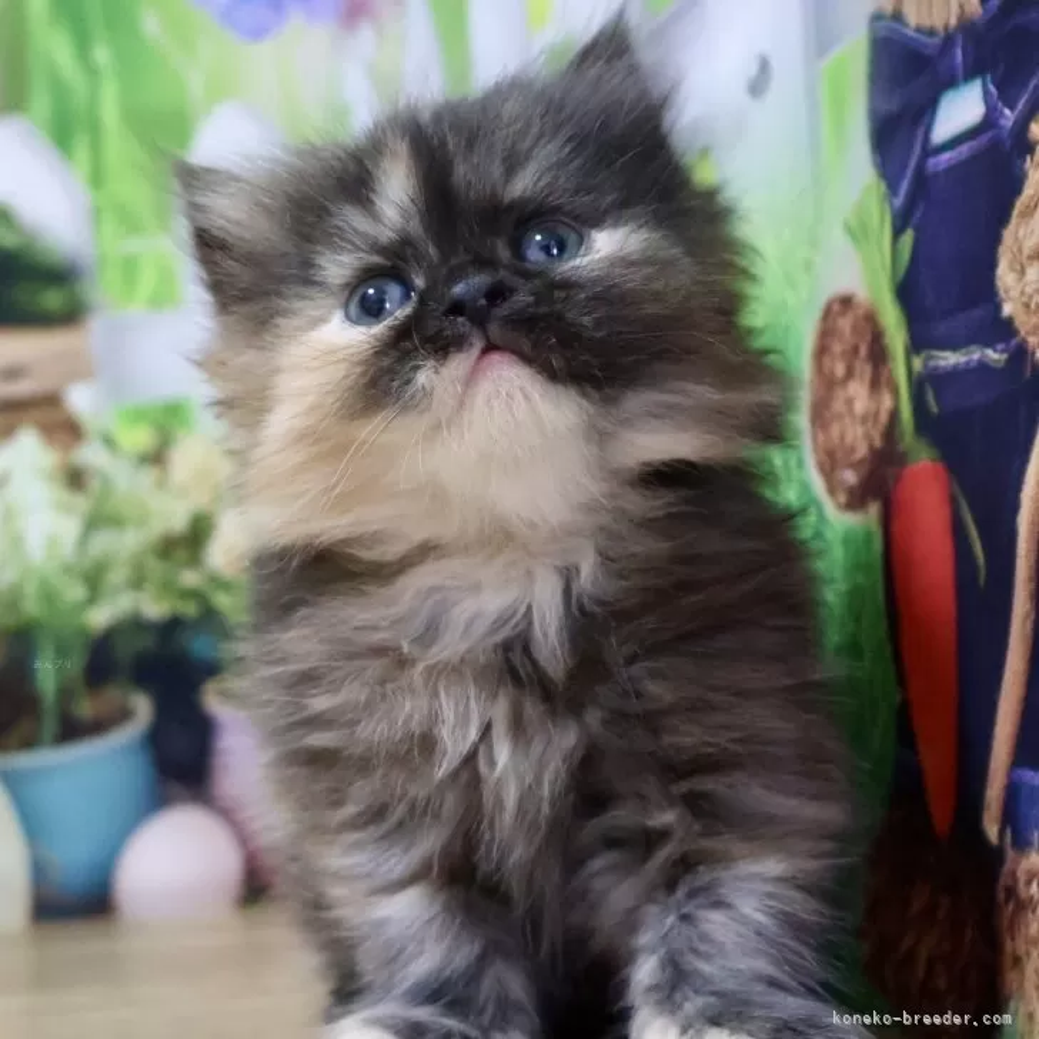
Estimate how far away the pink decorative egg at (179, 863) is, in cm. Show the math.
Edge pixels: (114, 867), (246, 866)
Real size: about 3.4 cm
Size in the image = sqrt((246 - 114)^2 + (867 - 866)^2) = 132 px
Focal length: about 1800 px
Distance from the camera = focal length * real size / size in the image = 1800 * 3.4 / 132 = 46.4 cm
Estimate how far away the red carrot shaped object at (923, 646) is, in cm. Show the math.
Edge pixels: (916, 461), (935, 831)
Real size: about 6.7 cm
Size in the image = sqrt((935 - 916)^2 + (831 - 461)^2) = 370 px
Distance from the camera = focal length * real size / size in the image = 1800 * 6.7 / 370 = 32.6 cm
